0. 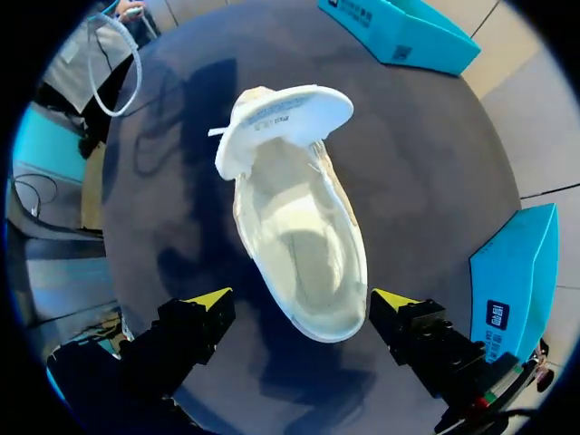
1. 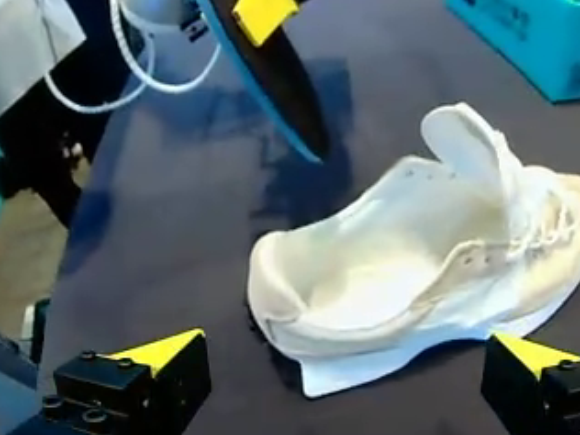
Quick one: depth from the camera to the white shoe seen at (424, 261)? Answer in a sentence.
In camera coordinates, the white shoe seen at (424, 261) has a depth of 24.2 cm.
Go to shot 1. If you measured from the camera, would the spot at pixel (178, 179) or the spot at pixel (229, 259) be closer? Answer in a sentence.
When the spot at pixel (178, 179) and the spot at pixel (229, 259) are compared by distance to the camera, the closer is the spot at pixel (229, 259).
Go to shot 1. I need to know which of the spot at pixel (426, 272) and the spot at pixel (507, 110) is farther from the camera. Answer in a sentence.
Of the two, the spot at pixel (426, 272) and the spot at pixel (507, 110), the farther is the spot at pixel (507, 110).
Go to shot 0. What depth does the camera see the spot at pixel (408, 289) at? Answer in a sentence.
The depth of the spot at pixel (408, 289) is 23.0 cm.
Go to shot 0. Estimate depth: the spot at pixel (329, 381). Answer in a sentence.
The range from the camera to the spot at pixel (329, 381) is 21.7 cm.
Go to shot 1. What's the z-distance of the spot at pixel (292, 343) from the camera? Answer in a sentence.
The z-distance from the camera to the spot at pixel (292, 343) is 21.6 cm.
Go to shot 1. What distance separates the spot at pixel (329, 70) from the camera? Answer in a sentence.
From where the picture was taken, the spot at pixel (329, 70) is about 53.7 cm away.
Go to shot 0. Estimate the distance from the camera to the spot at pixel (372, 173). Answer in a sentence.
The range from the camera to the spot at pixel (372, 173) is 24.0 cm.
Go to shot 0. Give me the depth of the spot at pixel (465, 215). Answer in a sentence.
The spot at pixel (465, 215) appears at a camera distance of 24.1 cm.
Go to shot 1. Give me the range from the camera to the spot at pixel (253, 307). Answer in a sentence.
The estimated depth of the spot at pixel (253, 307) from the camera is 21.7 cm.
